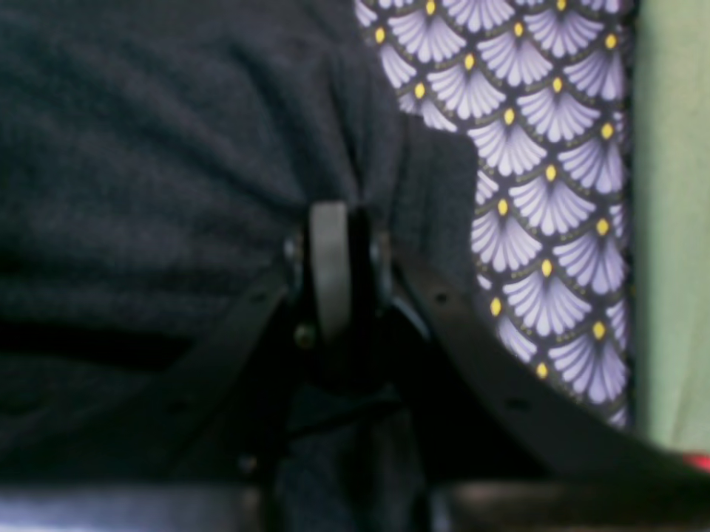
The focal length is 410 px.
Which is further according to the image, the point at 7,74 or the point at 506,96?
the point at 506,96

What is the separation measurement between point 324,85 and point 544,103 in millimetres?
95

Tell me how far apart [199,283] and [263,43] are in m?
0.08

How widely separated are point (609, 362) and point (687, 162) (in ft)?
0.30

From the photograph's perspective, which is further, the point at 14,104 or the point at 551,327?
the point at 551,327

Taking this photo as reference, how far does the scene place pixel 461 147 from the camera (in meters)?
0.14

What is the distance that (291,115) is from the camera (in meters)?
0.13

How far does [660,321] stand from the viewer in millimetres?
153

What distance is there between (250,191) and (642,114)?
16.1cm

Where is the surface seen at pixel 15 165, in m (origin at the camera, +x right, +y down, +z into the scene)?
(-0.101, -0.030, 0.119)

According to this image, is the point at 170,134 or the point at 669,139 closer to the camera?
the point at 170,134

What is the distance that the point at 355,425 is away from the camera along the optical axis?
0.12 metres

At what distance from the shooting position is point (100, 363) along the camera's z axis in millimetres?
119

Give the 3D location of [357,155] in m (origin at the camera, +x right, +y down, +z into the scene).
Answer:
(0.001, -0.035, 0.129)

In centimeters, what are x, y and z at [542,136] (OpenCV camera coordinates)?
(7.6, -5.2, 16.4)

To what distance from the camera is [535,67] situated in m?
0.17

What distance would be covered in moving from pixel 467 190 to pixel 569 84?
78 millimetres

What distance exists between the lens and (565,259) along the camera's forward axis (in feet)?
0.51

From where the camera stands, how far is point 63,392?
0.371ft

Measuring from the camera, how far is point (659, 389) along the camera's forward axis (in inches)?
5.87

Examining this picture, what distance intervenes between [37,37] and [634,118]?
218 millimetres
